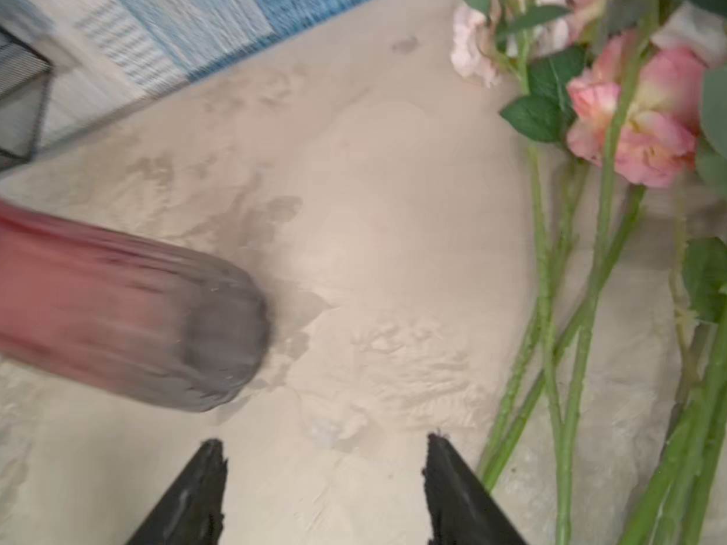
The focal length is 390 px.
> Is the gap between the camera and the spot at pixel (481, 139) smaller than 130 millimetres? Yes or no?
no
> Along the viewing direction, how far away is the spot at pixel (623, 469) in millimetres?
202 millimetres
> What depth does the camera see the spot at pixel (476, 288) at in millimetres?
249 millimetres
